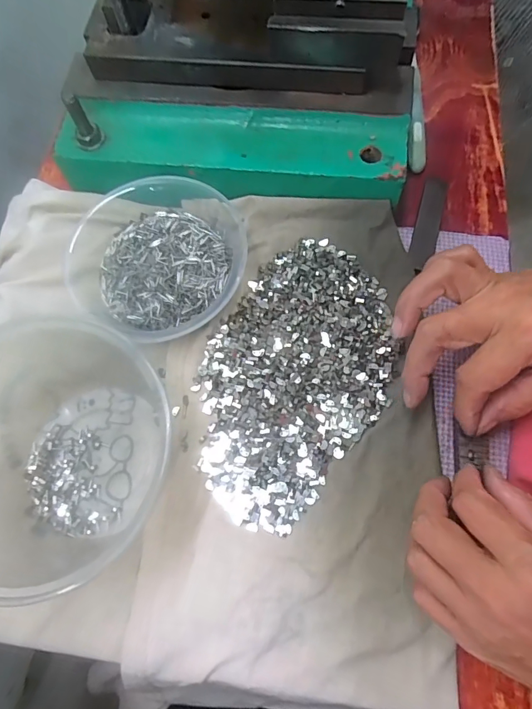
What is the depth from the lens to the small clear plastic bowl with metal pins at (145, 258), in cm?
30.7
